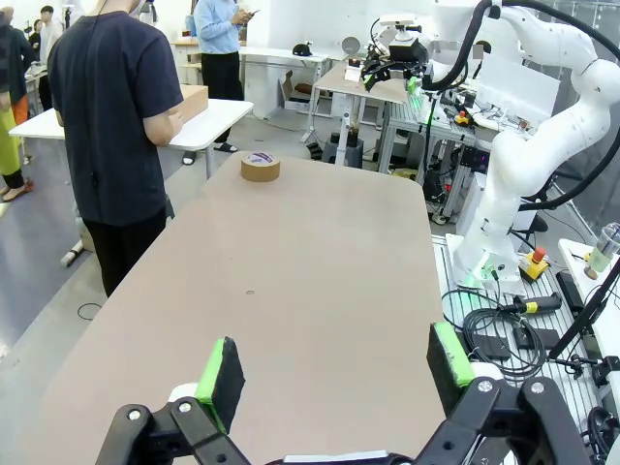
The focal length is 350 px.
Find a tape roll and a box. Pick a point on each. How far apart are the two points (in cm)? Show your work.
Tape roll: at (259, 167), depth ~ 91.5 cm
Box: at (195, 104), depth ~ 134.5 cm
Difference in the image plane ~ 50.5 cm
Depth difference = 134.5 - 91.5 = 43.0 cm
Distance = sqrt(difference in the image plane**2 + depth difference**2) = sqrt(50.5**2 + 43.0**2) = 66.3 cm
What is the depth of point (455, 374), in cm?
10.8
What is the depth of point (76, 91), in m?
0.732
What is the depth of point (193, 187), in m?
2.579
